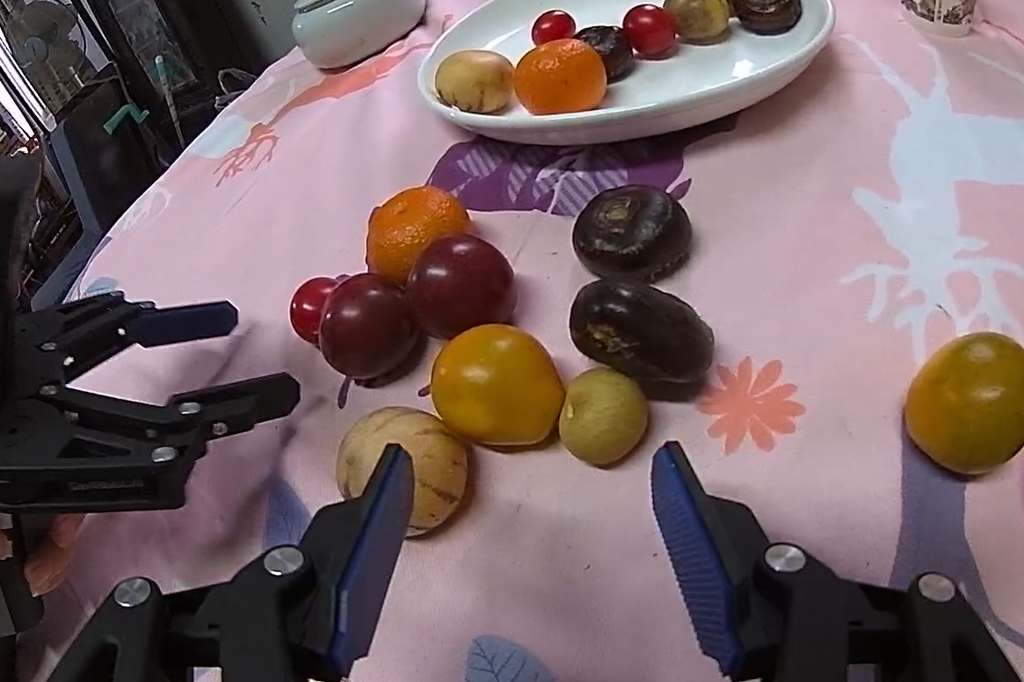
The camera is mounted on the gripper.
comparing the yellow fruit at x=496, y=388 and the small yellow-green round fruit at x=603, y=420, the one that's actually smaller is the small yellow-green round fruit.
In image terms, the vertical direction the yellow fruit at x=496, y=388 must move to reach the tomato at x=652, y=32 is up.
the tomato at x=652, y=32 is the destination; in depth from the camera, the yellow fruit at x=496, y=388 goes farther
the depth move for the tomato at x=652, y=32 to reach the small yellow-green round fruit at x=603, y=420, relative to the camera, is closer
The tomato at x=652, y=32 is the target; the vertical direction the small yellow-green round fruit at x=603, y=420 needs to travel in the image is up.
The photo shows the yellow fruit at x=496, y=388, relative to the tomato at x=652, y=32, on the left.
